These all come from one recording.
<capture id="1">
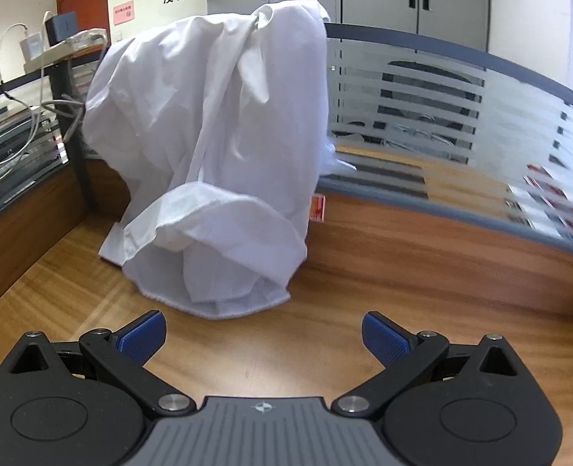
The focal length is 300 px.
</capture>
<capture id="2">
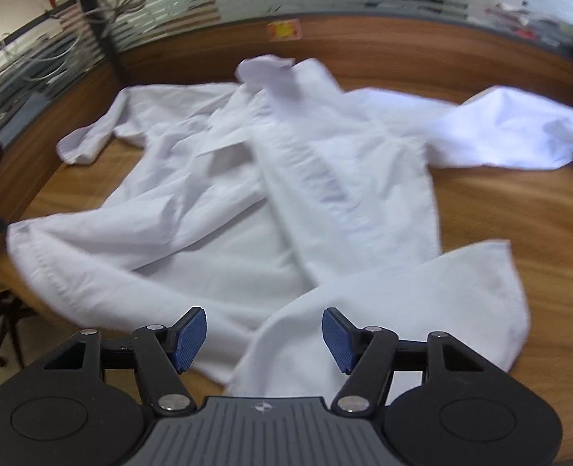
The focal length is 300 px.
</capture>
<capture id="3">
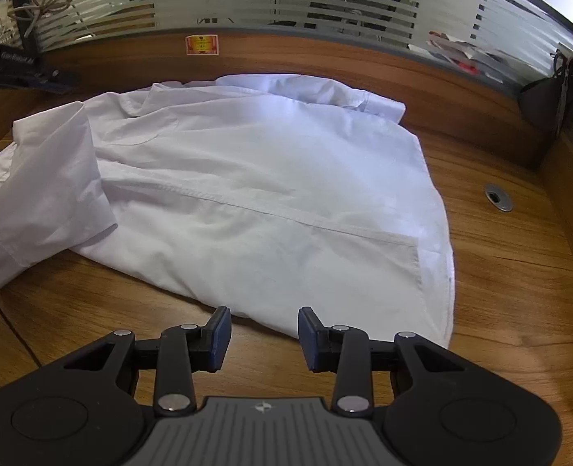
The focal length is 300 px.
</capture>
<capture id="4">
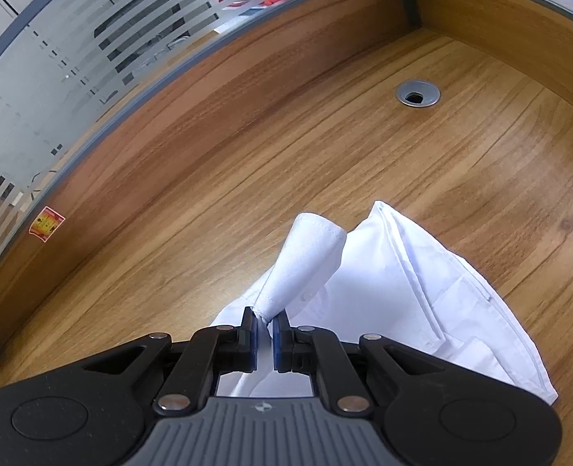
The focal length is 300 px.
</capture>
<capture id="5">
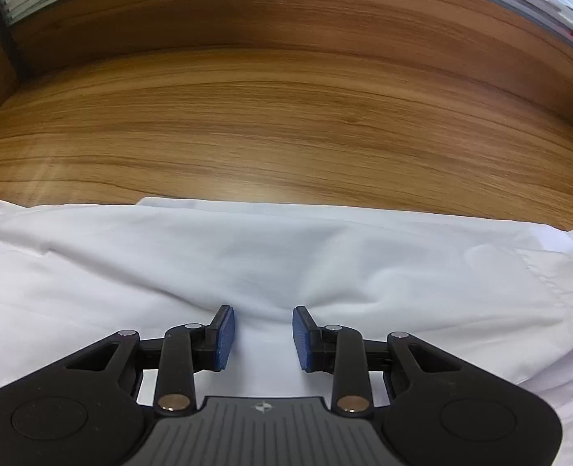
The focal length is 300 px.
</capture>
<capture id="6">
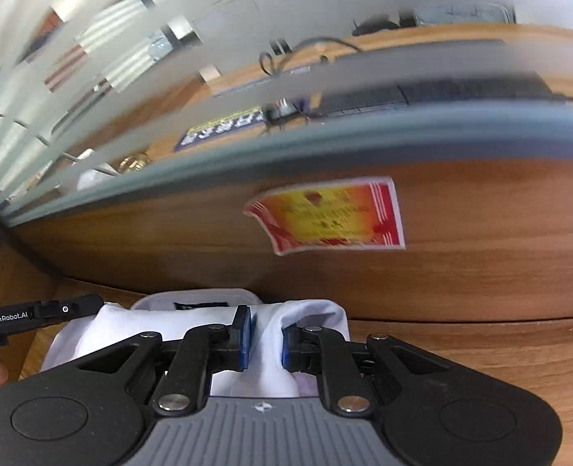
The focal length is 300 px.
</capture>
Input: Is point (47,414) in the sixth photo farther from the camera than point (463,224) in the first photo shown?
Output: no
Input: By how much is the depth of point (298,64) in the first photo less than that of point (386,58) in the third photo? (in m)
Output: 0.170 meters
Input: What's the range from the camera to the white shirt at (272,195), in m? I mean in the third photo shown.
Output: 0.363 meters
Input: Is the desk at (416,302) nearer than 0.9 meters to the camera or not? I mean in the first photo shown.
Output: yes
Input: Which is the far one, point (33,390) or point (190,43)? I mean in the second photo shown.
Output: point (190,43)
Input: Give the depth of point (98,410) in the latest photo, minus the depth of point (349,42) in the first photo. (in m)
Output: -0.252 meters
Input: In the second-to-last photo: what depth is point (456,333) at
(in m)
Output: 0.150 meters
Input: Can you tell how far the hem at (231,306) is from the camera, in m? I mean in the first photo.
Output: 0.399 meters
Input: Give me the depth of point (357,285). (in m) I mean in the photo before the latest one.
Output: 0.162 meters
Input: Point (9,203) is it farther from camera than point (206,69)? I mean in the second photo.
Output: no
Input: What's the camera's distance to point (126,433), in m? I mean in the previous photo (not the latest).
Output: 0.042 meters
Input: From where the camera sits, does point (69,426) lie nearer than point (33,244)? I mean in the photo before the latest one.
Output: yes
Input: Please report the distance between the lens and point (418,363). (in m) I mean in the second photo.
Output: 0.083 meters
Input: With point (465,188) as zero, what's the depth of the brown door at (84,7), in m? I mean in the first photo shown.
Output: 1.781 meters
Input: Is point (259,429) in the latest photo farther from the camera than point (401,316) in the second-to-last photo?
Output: no
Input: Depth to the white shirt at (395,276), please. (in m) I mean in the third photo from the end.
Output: 0.242 meters
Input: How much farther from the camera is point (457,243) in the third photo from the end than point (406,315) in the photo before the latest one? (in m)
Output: 0.100 meters
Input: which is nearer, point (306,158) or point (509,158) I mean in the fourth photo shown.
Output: point (509,158)
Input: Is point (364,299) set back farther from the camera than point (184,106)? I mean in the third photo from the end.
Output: no
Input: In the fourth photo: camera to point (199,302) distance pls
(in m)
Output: 0.334 meters
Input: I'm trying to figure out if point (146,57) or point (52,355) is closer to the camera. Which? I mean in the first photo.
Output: point (52,355)
